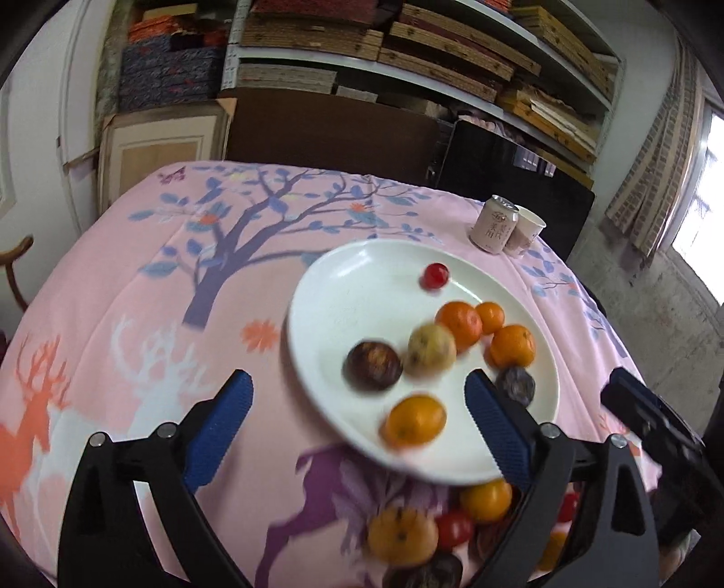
Which is at less depth: pixel [133, 326] or pixel [540, 431]?
Pixel [540, 431]
Which would the camera see as farther away: pixel [309, 319] or pixel [568, 208]?
Pixel [568, 208]
Distance from camera: which is greater, pixel [309, 414] or pixel [193, 415]?
Pixel [309, 414]
Find out if pixel [429, 181] is farther than 0.56m from the camera
Yep
Say how far pixel [309, 319] is from pixel [193, 415]. Round it.
Approximately 0.14m
Estimate how far pixel [429, 181] lies from pixel [309, 414] in the physical scene. Round it.
Approximately 1.14m
